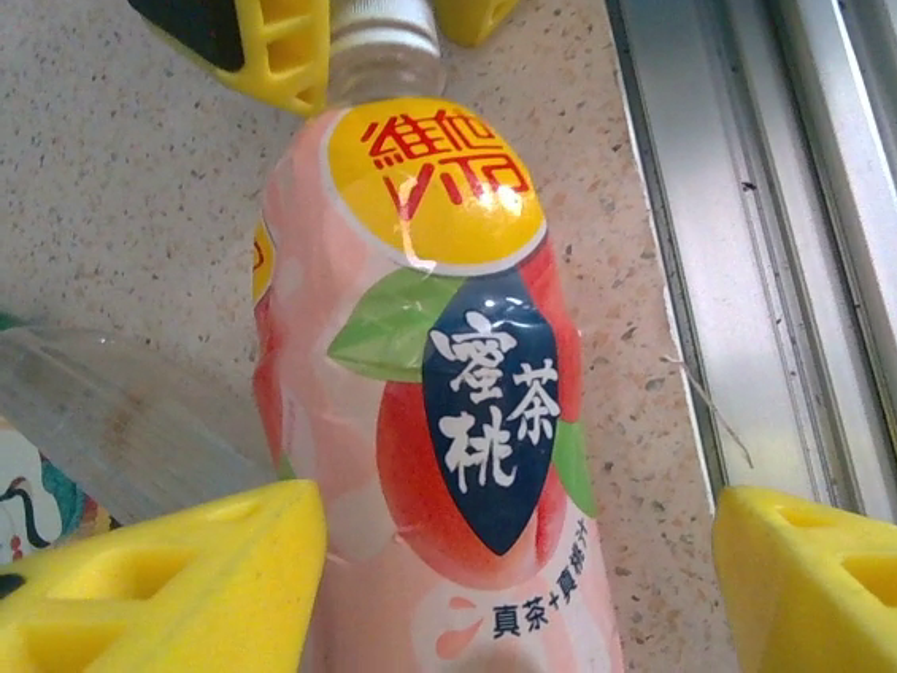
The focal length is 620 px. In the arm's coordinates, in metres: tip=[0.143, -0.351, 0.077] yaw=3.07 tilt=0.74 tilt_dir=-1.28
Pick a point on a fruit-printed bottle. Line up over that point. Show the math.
Fruit-printed bottle: at (418, 378)
Where the gripper would land: (522, 515)
Gap right in the image ≈ -0.013 m
Gap up in the image ≈ 0.020 m
Image right, in the arm's axes = (cos(yaw), sin(yaw)) = (cos(3.07), sin(3.07)) = (-0.997, 0.072)
Image up, in the arm's axes = (-sin(yaw), cos(yaw)) = (-0.072, -0.997)
Move = gap right * image right + gap up * image up = -0.013 * (-0.997, 0.072) + 0.020 * (-0.072, -0.997) = (0.012, -0.021) m
Goal = tip + move = (0.143, -0.351) + (0.012, -0.021) = (0.155, -0.372) m
Distance to move = sqrt(0.012^2 + (-0.021)^2) = 0.024 m
Lined up to begin with (within 0.02 m)? 0.024 >= 0.02, so no
